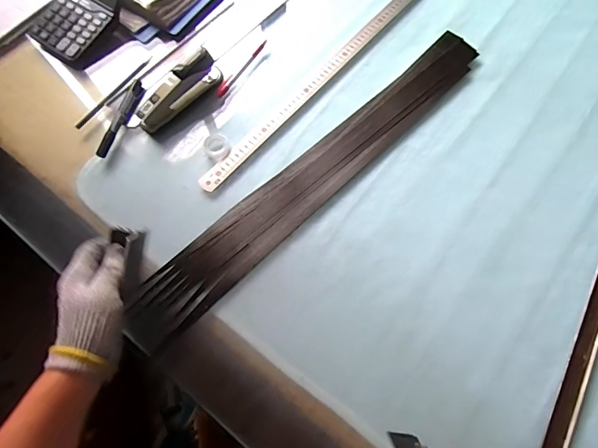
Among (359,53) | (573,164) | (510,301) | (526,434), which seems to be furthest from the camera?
(359,53)

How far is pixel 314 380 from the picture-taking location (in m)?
0.469

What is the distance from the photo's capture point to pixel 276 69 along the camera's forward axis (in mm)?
607

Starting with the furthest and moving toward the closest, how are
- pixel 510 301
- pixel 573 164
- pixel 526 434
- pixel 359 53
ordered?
pixel 359 53
pixel 573 164
pixel 510 301
pixel 526 434

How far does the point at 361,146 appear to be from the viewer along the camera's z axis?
22.62 inches

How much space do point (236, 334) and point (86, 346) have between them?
0.590ft

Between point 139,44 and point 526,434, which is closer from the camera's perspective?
point 526,434

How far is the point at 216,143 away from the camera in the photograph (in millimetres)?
581

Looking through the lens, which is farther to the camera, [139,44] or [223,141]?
[139,44]

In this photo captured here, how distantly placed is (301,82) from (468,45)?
0.294 m

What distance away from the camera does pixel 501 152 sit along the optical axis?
1.896ft

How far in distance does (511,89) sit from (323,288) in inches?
17.92

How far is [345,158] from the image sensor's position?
1.863 feet

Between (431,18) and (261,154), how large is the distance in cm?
39.7

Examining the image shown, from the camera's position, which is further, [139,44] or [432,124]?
[139,44]

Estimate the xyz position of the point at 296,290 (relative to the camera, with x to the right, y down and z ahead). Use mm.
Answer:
(-3, 88, 505)

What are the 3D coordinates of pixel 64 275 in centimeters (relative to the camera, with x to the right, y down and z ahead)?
(-22.8, 5.0, 37.9)

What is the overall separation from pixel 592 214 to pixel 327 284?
1.316ft

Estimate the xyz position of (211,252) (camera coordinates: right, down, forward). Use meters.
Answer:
(-0.117, 0.038, 0.518)

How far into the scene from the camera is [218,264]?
0.513m

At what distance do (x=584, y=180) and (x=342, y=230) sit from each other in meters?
0.375

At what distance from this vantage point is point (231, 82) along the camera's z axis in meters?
0.605

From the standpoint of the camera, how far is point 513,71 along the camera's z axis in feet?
2.064
